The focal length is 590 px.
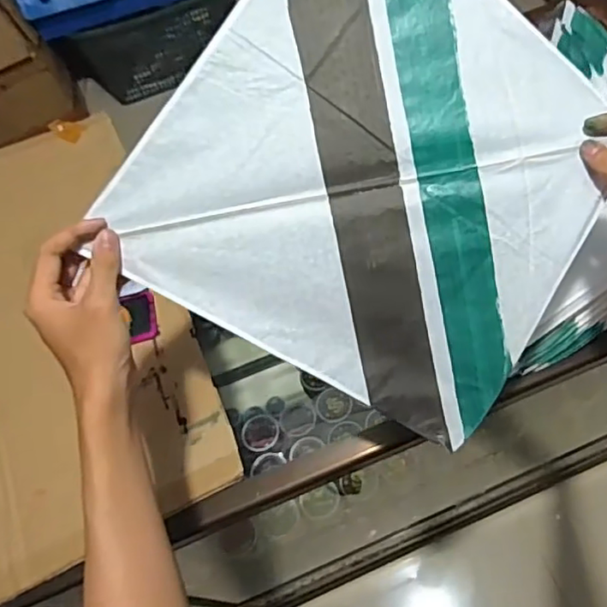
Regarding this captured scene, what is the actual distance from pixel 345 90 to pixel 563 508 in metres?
1.284

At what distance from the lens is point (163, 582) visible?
0.441 m

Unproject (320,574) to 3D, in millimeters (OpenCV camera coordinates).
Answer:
(47, 580, 1261)

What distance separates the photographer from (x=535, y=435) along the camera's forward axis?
1180mm

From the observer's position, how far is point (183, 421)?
689 millimetres

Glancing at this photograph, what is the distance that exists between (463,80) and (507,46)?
43 mm

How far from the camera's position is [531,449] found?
118.4cm

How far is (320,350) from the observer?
1.625 ft

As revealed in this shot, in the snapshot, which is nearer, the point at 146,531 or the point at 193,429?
the point at 146,531

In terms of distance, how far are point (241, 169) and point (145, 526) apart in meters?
0.279

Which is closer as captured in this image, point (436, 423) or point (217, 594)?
point (436, 423)

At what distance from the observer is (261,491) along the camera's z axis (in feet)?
2.087

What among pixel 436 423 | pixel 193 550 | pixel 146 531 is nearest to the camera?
pixel 146 531

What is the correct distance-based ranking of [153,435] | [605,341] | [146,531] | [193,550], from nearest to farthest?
[146,531]
[605,341]
[153,435]
[193,550]

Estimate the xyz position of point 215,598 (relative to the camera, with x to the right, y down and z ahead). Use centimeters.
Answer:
(-15.4, 55.3, 114.0)

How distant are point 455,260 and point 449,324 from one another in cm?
5.5

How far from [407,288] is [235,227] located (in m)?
0.149

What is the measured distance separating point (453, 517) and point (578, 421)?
341 millimetres

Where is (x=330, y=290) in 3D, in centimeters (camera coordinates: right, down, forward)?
(2.6, -1.1, 48.7)

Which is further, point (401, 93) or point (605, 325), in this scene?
point (605, 325)

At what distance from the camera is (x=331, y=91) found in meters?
0.465

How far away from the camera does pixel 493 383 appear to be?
493mm

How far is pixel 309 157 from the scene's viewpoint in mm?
475
